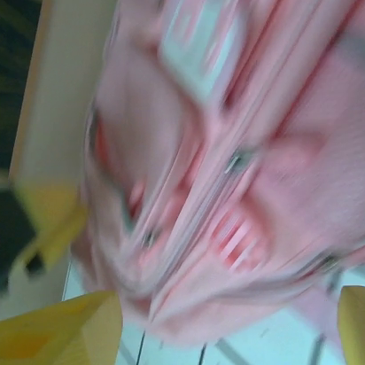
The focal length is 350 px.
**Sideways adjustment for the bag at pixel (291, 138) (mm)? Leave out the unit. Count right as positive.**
31

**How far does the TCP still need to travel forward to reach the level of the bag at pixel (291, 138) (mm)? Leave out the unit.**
86

